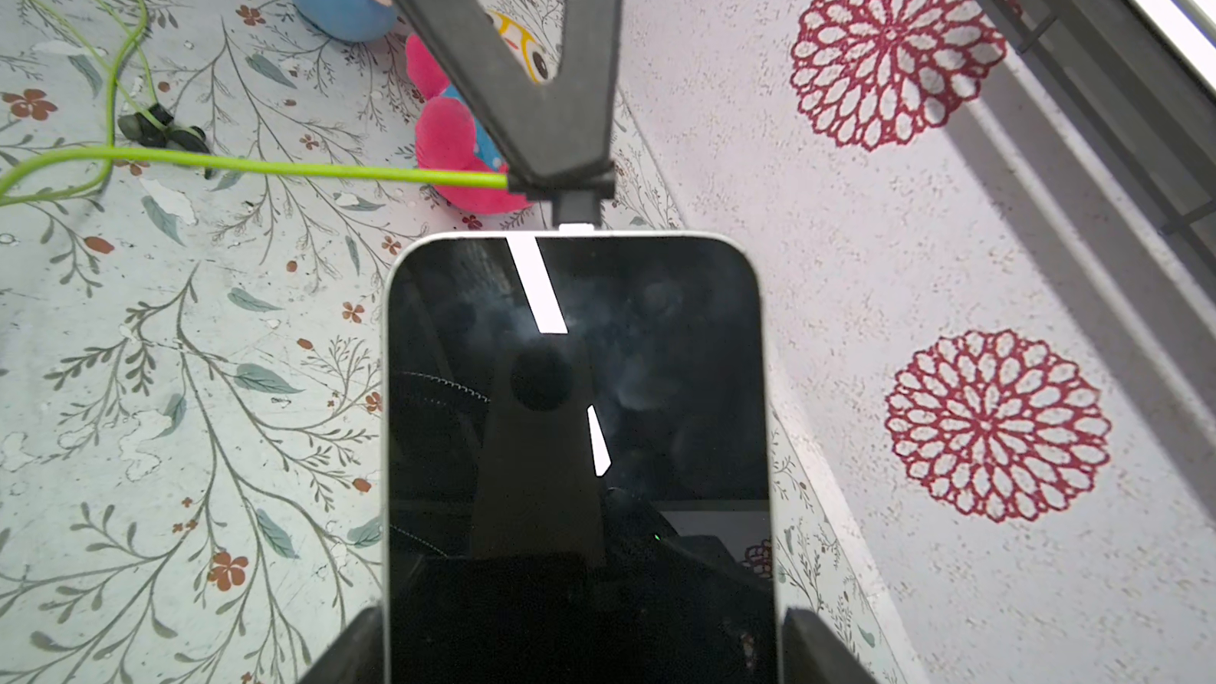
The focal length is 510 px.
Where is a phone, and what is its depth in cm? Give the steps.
Pixel: (582, 615)
Edges: (386, 524), (770, 524)
Span in pixels = 770 - 386 = 384 px
True span ≈ 6.7 cm
Distance from the camera = focal length · true span / span in pixels = 510 · 6.7 / 384 = 8.9 cm
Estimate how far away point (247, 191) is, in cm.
31.9
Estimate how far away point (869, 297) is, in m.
0.560
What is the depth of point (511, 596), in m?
0.087
